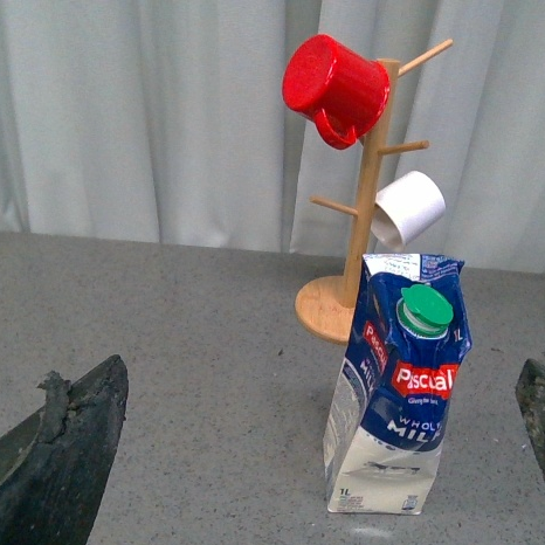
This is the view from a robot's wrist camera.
Q: Is it correct to say that the cup sits farther from the camera than the green cap near (425, 310)? Answer in JSON.
A: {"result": "yes"}
Q: Numbering the items starting from the image's left edge, which gets number 1, the red mug or the green cap near (425, 310)? Answer in JSON.
A: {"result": "the red mug"}
Q: Sweeping your eyes right to left across the picture, which one do you see second, the red mug or the green cap near (425, 310)? Answer in JSON.
A: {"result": "the red mug"}
Q: If the cup switched sides relative to the gripper, would it end up on the camera's left? Answer in JSON.
A: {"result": "yes"}
Q: In a depth map coloured red for near and blue for far, would the cup be bluer than the green cap near (425, 310)? Answer in JSON.
A: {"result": "yes"}
